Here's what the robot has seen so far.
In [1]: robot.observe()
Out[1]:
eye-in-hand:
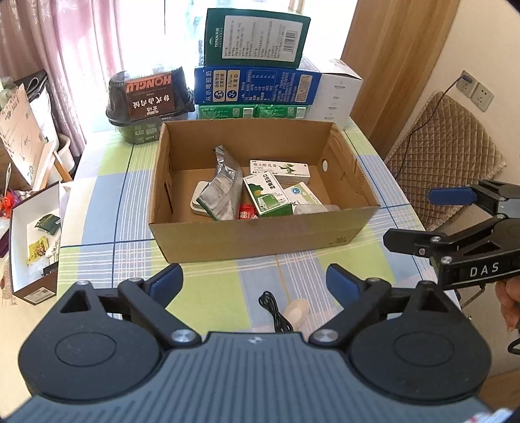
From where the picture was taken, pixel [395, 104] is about 29.8 in away.
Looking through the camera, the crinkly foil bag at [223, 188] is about 13.4 in away.
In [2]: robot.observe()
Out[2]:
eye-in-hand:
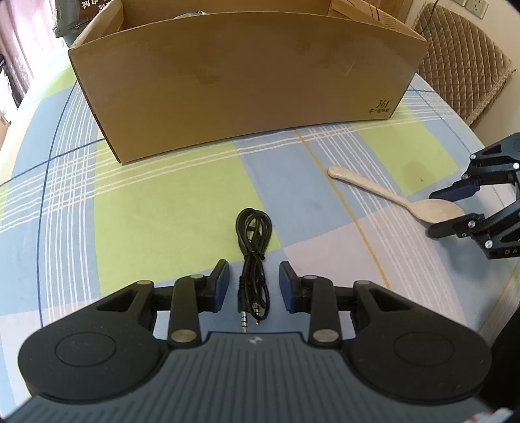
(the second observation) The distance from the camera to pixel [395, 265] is 6.8 in.
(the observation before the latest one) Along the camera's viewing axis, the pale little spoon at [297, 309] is 13.0 in out.
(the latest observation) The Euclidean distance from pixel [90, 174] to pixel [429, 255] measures 12.6 in.
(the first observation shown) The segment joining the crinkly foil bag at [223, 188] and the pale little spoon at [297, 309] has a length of 8.0 in.
